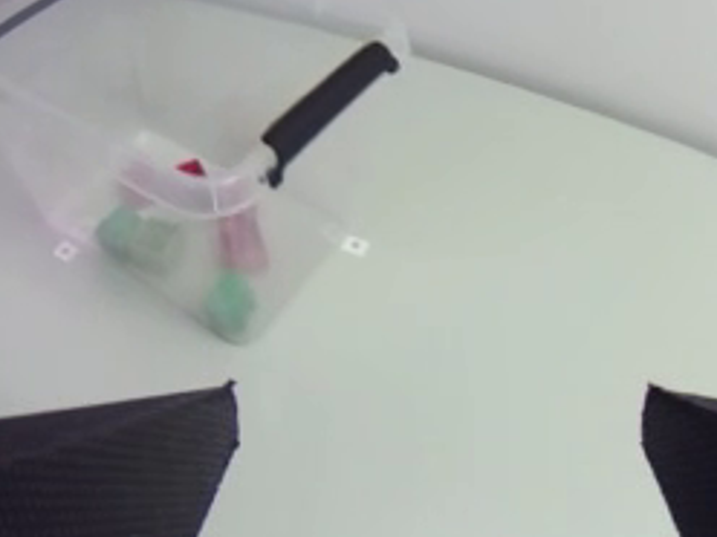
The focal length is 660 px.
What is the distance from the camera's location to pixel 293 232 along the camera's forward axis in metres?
0.511

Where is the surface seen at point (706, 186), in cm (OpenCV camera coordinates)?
(32.9, -7.7, 55.9)

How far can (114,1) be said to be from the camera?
1.604ft

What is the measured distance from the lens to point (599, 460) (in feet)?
1.288

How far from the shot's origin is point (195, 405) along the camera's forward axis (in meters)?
0.093

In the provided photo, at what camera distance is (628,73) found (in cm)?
58.8

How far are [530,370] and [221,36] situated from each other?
1.090 feet

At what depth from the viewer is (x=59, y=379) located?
16.60 inches

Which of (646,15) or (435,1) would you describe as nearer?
(646,15)

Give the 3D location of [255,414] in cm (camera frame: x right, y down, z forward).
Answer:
(-6.7, 9.4, 41.4)

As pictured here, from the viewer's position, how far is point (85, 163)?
14.00 inches

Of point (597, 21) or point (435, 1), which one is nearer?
point (597, 21)

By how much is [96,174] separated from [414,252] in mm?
244

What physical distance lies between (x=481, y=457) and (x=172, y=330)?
0.744ft

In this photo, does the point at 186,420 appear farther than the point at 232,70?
No

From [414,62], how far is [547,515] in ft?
1.559

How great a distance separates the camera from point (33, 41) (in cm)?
44.3
